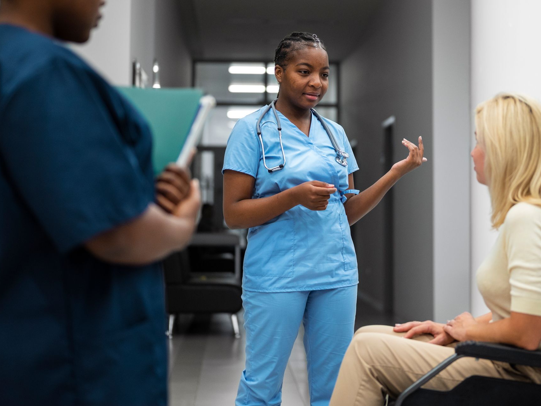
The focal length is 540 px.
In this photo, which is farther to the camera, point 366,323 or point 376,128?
point 376,128

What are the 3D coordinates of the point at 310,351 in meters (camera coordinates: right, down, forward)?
(0.13, 0.46, 1.70)

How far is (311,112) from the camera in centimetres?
190

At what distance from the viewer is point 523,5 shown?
3353 millimetres

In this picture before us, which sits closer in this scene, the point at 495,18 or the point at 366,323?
the point at 495,18

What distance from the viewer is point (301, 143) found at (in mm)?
1766

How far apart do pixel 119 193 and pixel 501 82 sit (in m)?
3.67

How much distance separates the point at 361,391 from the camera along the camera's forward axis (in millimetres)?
1397

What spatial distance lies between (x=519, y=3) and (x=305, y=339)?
278 centimetres

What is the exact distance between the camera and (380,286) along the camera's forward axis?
263 inches

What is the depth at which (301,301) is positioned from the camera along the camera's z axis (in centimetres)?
166

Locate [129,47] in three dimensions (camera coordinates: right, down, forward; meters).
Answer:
(-0.86, -0.95, 3.33)

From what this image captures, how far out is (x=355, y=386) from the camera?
140 cm

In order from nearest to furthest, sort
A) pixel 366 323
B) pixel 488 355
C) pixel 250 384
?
1. pixel 488 355
2. pixel 250 384
3. pixel 366 323

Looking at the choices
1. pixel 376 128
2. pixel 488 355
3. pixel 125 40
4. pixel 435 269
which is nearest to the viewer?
pixel 488 355

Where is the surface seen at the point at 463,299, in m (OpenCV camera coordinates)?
(1.58, 0.79, 4.45)

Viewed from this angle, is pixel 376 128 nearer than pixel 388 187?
No

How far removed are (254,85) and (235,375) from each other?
728cm

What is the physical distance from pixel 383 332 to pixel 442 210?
3.04 meters

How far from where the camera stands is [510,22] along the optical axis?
11.7 ft

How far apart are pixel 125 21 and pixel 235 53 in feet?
20.7

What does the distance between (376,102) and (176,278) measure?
3.56 meters

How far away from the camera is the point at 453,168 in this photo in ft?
14.7
